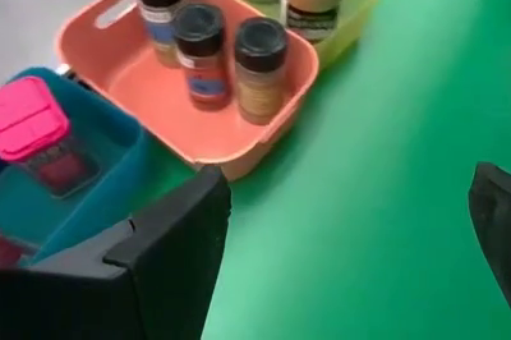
<question>Tell me the distance from the viewpoint to the pink-lidded box located at x=21, y=115. Roughly is fine.</question>
<answer>30 cm.</answer>
<question>Please tell me the depth of the orange tray located at x=106, y=51 as seen from the camera. Roughly is fine.</question>
<answer>41 cm.</answer>
<question>Need to know how long the pink-lidded box located at x=21, y=115 is before moving on. Roughly is fine.</question>
<answer>10 cm.</answer>
